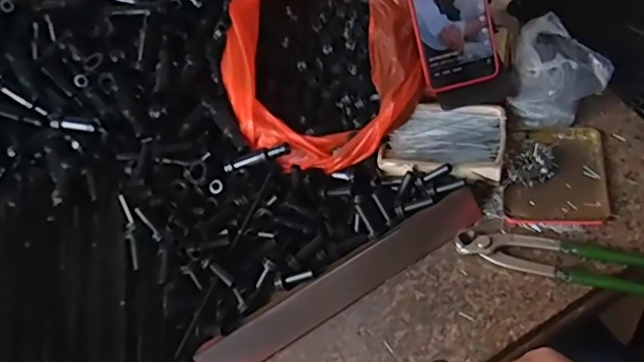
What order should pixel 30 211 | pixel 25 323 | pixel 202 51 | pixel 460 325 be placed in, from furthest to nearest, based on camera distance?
pixel 202 51
pixel 30 211
pixel 25 323
pixel 460 325

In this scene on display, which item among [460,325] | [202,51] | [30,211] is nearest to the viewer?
[460,325]

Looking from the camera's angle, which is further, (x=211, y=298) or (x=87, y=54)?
(x=87, y=54)

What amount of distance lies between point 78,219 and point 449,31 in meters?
0.41

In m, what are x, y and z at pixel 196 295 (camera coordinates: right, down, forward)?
(-0.109, 0.106, 0.535)

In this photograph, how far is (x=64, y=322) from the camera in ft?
1.71

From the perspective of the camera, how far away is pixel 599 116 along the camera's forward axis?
0.56 metres

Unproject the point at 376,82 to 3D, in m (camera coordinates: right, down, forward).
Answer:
(0.058, -0.099, 0.555)

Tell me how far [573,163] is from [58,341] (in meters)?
0.50

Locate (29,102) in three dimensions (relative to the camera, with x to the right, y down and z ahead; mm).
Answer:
(-312, -86, 679)

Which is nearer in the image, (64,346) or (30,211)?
(64,346)

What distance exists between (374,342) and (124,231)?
261mm

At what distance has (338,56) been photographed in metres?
0.62

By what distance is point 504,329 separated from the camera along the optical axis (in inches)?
17.81

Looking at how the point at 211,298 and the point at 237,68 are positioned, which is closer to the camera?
the point at 211,298

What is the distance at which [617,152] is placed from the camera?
0.53m

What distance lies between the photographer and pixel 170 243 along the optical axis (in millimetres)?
547

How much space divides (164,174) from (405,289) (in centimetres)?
27.6

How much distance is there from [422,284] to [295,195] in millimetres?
155

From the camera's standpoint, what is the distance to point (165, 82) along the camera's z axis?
61.2 centimetres

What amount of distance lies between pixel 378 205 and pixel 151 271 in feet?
0.71

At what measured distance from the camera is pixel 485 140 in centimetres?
55.1

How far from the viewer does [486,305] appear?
18.53 inches
